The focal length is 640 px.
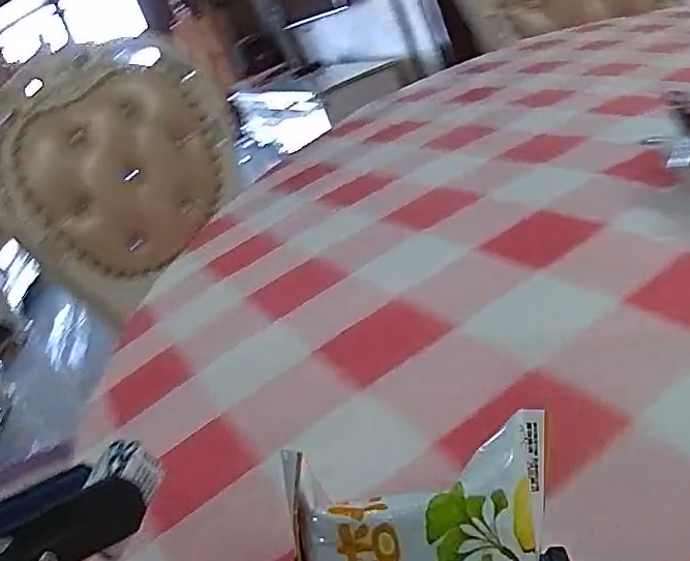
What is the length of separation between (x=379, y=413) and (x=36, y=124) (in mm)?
1055

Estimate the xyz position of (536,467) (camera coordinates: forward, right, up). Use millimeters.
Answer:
(102, 33, -31)

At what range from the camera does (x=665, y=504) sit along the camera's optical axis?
0.572 feet

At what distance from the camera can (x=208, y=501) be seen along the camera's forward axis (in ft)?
0.865

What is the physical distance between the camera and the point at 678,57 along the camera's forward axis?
63.2 centimetres

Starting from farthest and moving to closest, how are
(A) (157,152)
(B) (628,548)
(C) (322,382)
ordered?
(A) (157,152), (C) (322,382), (B) (628,548)

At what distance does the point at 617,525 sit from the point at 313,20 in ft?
13.738

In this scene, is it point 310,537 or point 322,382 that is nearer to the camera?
point 310,537

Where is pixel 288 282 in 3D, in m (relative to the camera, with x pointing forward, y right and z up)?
(0.431, -0.038, 0.000)

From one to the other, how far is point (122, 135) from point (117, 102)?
71 millimetres

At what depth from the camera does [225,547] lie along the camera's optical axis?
23.6 cm

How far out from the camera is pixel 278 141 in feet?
13.691

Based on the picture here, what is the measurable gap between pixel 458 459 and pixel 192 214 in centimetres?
110.0

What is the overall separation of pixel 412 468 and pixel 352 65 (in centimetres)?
367.0

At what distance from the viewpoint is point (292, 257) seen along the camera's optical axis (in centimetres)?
46.9

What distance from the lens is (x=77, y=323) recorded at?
3169 millimetres

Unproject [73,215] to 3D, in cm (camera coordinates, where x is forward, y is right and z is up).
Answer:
(107.9, -48.8, 13.3)

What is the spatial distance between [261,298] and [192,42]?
203.08 inches

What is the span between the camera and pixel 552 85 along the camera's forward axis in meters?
0.654

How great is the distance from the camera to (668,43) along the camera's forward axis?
70.1 cm

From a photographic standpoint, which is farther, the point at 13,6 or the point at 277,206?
the point at 13,6

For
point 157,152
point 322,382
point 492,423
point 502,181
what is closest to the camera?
point 492,423
